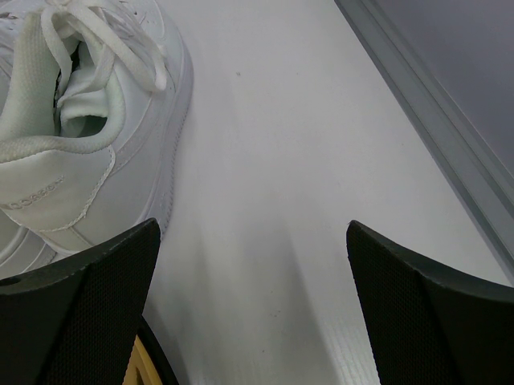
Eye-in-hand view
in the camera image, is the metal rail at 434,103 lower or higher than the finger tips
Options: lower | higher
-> higher
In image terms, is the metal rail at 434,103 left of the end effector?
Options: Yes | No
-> No
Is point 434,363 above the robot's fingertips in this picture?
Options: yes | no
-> no
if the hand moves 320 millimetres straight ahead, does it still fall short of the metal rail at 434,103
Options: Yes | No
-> No
